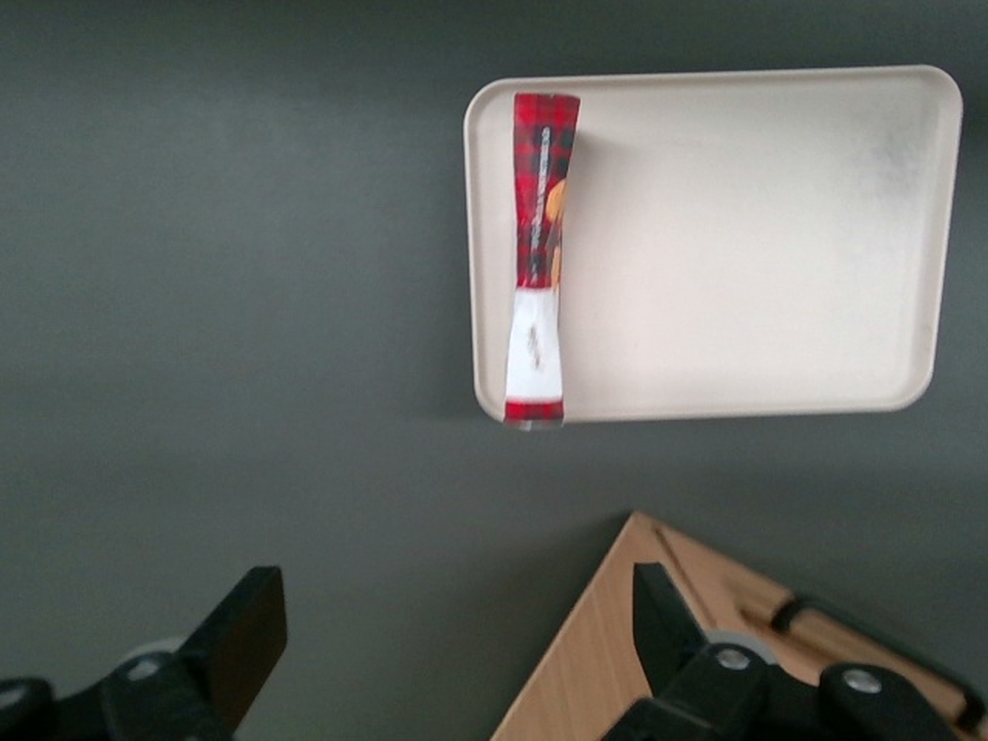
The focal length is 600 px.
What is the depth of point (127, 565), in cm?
53.6
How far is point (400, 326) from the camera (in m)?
0.49
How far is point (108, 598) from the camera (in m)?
0.54
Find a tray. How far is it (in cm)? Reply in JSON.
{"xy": [760, 215], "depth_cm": 46.8}
